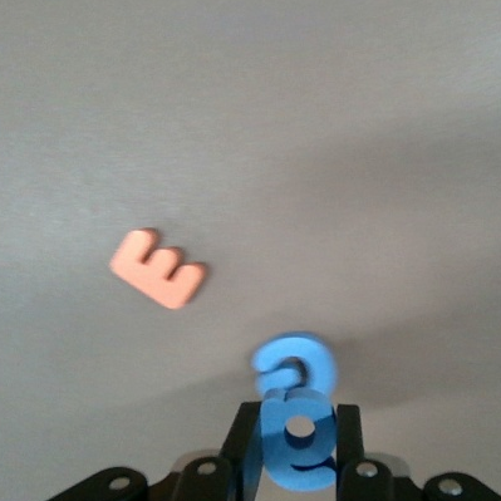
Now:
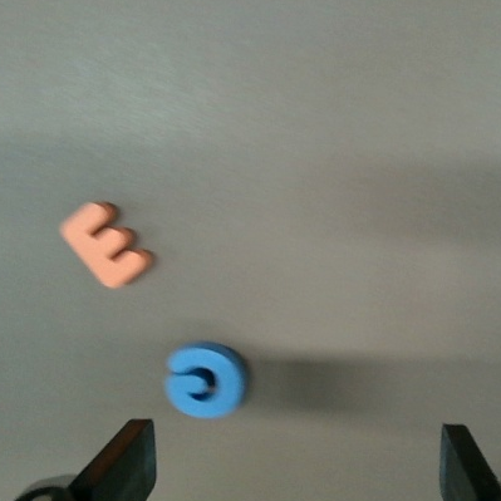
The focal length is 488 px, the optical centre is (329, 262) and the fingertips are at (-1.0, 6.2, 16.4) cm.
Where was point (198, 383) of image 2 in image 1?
[290, 375]
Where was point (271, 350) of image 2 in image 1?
[349, 320]
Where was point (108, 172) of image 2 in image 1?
[140, 198]
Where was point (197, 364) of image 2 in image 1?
[284, 356]
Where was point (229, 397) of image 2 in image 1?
[324, 377]
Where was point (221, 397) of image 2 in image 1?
[317, 380]
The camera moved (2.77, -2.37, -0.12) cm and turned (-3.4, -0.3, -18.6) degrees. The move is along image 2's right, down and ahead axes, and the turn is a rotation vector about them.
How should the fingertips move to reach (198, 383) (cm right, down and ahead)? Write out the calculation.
Same point in image 1: (290, 375)
Lens distortion: small
Without the rotation = (290, 375) rotated by (3.4, 0.3, 18.6) degrees = (264, 328)
Parallax in x = 264 - 198 = 66 px
Pixels from centre = 264 - 329 = -65 px
Depth = (focal length * move right - pixels from centre * move ahead) / parallax = (488 * 2.77 - (-65) * (-0.12)) / 66 = (1351.76 - 7.8) / 66 = 1343.96 / 66 = 20.4 cm
Right of the camera = (x - centre x) * depth / focal length = (198 - 329) * 20.4 / 488 = -5.5 cm
Down from the camera = (y - centre y) * depth / focal length = (383 - 262) * 20.4 / 488 = 5.1 cm
Offset = (right, down, depth) - fingertips = (-5.5, 5.1, 20.4) - (-1.0, 6.2, 16.4) = (-4.5, -1.1, 4.0) cm
Between the fingers? no
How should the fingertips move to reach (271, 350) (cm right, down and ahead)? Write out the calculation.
Same point in image 1: (349, 320)
Lens distortion: small
Without the rotation = (349, 320) rotated by (3.4, 0.3, 18.6) degrees = (337, 295)
Parallax in x = 337 - 271 = 66 px
Pixels from centre = 337 - 329 = 8 px
Depth = (focal length * move right - pixels from centre * move ahead) / parallax = (488 * 2.77 - 8 * (-0.12)) / 66 = (1351.76 - (-0.96)) / 66 = 1352.72 / 66 = 20.5 cm
Right of the camera = (x - centre x) * depth / focal length = (271 - 329) * 20.5 / 488 = -2.4 cm
Down from the camera = (y - centre y) * depth / focal length = (350 - 262) * 20.5 / 488 = 3.7 cm
Offset = (right, down, depth) - fingertips = (-2.4, 3.7, 20.5) - (-1.0, 6.2, 16.4) = (-1.4, -2.5, 4.1) cm
Between the fingers? no
